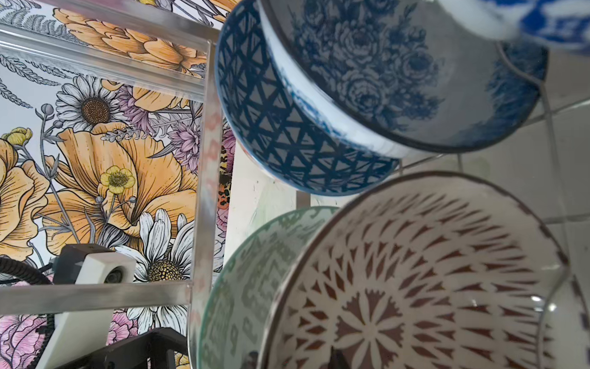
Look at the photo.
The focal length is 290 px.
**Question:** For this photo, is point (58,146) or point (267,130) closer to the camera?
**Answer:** point (267,130)

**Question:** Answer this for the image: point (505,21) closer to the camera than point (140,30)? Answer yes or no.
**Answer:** yes

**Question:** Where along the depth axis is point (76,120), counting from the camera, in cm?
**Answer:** about 61.8 cm

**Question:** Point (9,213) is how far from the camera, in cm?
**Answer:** about 57.0 cm

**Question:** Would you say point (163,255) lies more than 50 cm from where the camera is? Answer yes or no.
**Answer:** yes

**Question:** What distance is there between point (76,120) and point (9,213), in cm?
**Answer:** about 21.8 cm

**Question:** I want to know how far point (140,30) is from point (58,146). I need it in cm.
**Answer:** about 57.6 cm

